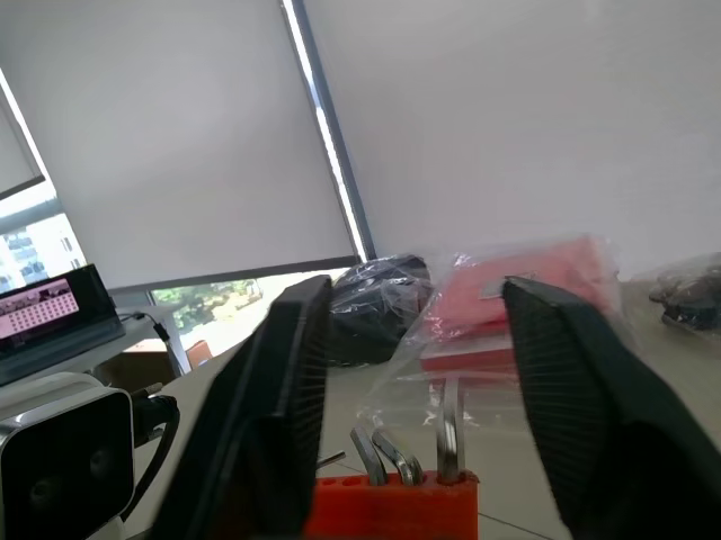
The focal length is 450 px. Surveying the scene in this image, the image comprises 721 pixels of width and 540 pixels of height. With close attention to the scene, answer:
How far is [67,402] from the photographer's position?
0.138 m

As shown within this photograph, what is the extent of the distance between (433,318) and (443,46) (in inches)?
17.82

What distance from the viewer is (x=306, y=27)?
82.3cm

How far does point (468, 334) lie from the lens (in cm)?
43.9

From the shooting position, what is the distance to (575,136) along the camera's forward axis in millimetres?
619

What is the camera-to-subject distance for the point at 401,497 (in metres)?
0.100

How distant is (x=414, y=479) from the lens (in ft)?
0.337

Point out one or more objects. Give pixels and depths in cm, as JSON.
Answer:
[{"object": "holder", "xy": [389, 505], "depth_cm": 10.1}]

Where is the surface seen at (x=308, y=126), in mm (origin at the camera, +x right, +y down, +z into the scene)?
(-99, -292, 910)

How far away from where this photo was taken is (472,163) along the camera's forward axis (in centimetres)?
73.2

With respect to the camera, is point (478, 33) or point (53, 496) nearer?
point (53, 496)

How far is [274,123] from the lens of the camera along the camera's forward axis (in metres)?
0.946

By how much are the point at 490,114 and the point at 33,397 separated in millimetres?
698

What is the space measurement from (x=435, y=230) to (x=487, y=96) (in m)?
0.242

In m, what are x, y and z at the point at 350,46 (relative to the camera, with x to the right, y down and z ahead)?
(-0.010, -0.401, 0.797)

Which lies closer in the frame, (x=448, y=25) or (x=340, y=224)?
(x=448, y=25)

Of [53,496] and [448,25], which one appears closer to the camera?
[53,496]

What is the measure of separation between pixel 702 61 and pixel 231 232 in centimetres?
95.6
